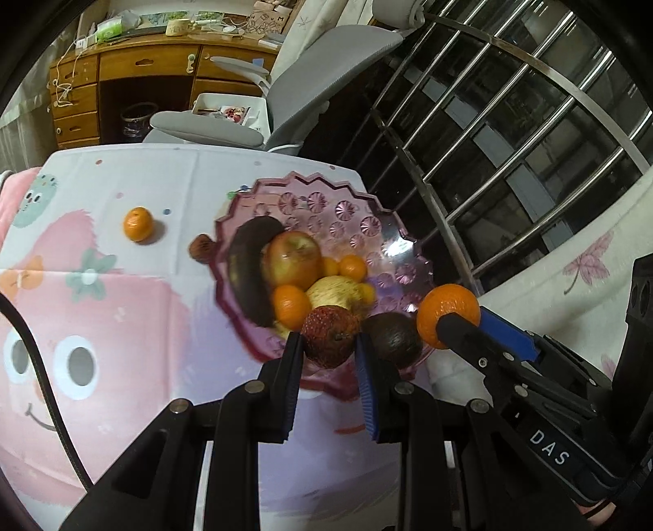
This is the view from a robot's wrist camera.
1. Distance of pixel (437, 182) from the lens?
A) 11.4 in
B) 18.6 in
B
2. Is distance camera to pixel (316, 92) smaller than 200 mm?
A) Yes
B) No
B
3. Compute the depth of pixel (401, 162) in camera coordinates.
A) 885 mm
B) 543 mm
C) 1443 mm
B
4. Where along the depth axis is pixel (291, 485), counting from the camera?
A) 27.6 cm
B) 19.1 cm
B
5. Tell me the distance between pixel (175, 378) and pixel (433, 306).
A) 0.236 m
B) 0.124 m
A
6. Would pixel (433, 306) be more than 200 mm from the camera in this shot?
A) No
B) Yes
A
